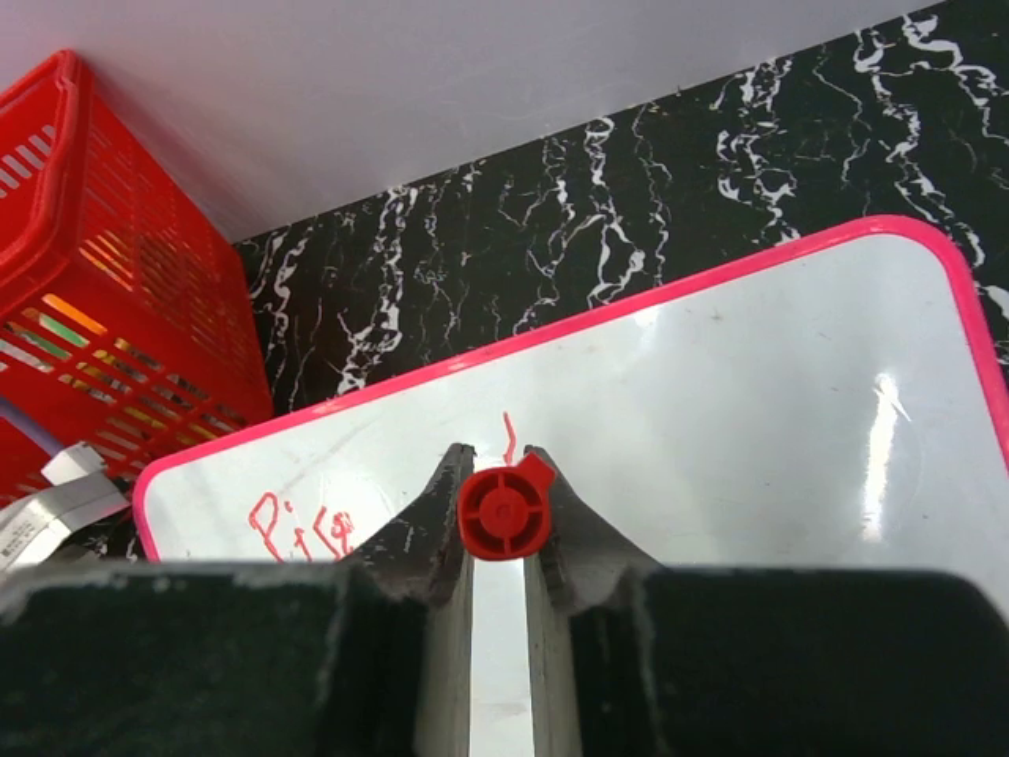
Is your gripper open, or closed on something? Closed on a red object
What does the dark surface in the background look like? Black marble with white veins
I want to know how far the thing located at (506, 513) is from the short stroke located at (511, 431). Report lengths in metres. around 0.133 meters
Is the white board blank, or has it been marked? It has been marked with some red writing.
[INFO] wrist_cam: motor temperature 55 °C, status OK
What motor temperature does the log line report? 55 °C
